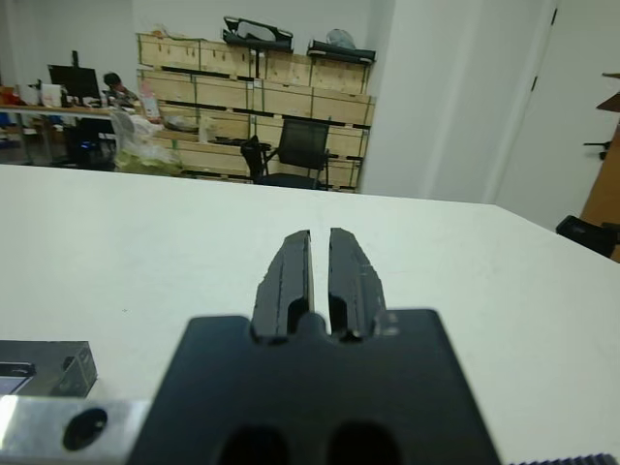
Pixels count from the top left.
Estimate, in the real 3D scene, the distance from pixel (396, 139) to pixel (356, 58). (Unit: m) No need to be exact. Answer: They're about 0.82 m apart.
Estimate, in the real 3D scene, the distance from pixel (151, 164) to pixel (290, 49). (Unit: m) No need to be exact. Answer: They're about 1.58 m apart.
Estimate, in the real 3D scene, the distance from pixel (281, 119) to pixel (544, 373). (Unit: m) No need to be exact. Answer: They're about 2.74 m apart.
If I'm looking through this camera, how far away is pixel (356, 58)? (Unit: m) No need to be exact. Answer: It's roughly 2.53 m from the lens.
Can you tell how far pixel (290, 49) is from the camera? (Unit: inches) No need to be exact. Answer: Maybe 101 in.
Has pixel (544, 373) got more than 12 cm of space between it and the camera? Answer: yes
